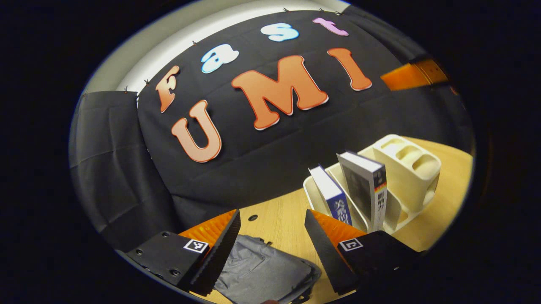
[request] Determine the distance from point (x=343, y=85) to point (x=309, y=60). Measure in cm. Reply in plain English.
[reply] Straight-line distance, point (x=343, y=85) to point (x=309, y=60): 20.8 cm.
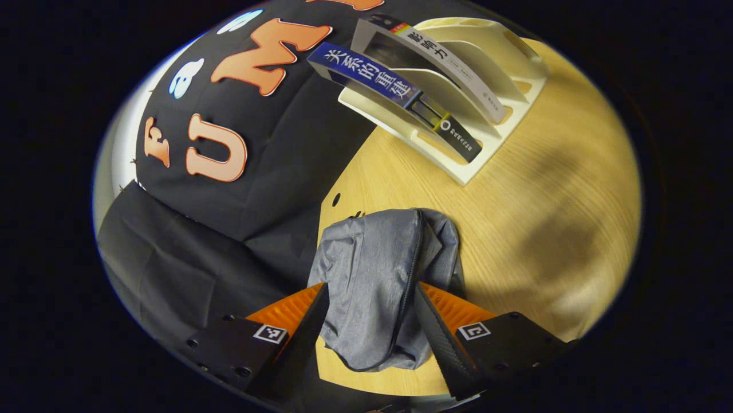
[request] Determine the distance from point (x=274, y=96) to point (x=450, y=126). Measure in cm. Reply in plain English.
[reply] Straight-line distance, point (x=274, y=96) to point (x=450, y=126): 55.8 cm.
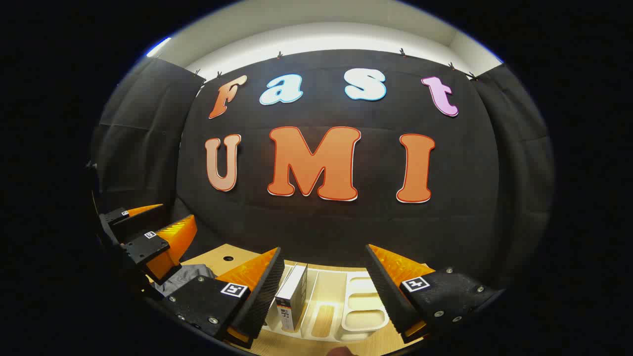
[request] Determine the distance from point (x=200, y=209) to point (x=314, y=261). Measure in cm. Reply in plain English.
[reply] Straight-line distance, point (x=200, y=209) to point (x=314, y=261): 74.9 cm.
